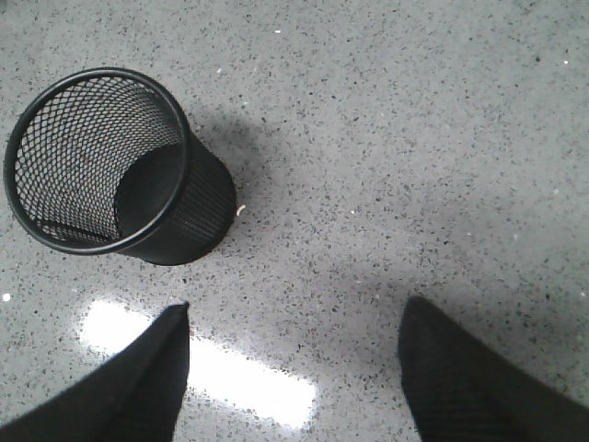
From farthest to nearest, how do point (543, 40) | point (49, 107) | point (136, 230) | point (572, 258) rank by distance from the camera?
point (543, 40) → point (572, 258) → point (49, 107) → point (136, 230)

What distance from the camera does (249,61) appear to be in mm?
315

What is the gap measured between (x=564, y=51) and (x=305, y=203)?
0.636ft

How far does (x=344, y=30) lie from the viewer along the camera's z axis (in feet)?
1.028

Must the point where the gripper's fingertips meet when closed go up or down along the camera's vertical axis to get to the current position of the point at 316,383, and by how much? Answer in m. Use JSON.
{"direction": "down", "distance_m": 0.068}

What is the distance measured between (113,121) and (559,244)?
0.266 metres

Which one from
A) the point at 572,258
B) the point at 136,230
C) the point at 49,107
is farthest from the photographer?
the point at 572,258

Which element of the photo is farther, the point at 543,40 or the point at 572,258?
the point at 543,40

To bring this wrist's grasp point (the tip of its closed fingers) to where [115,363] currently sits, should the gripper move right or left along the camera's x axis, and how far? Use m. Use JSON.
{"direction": "left", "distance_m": 0.035}

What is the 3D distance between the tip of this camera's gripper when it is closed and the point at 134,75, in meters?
0.154

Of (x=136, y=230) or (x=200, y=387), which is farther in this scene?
(x=200, y=387)

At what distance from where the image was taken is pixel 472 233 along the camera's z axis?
27.3cm

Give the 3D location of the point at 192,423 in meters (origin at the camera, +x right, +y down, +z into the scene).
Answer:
(-0.062, 0.124, 0.266)

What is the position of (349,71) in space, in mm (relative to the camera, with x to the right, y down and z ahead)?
(35, -95, 306)

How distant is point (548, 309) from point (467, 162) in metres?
0.097

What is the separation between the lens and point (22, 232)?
0.304 metres

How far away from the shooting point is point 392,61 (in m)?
0.304

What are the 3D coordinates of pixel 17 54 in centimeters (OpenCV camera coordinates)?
(-20.8, -11.6, 33.6)

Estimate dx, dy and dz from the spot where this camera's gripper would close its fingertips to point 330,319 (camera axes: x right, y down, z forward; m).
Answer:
(0.019, 0.033, 0.154)

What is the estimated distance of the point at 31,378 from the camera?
0.282 m

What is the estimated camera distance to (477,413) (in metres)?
0.072

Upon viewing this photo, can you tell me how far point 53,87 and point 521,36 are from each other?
280mm

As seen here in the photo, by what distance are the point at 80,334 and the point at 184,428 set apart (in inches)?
3.45

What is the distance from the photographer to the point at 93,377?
80 mm

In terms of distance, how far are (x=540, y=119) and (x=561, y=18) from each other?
7.4cm

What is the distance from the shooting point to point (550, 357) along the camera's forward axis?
9.98 inches

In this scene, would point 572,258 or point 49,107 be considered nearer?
point 49,107
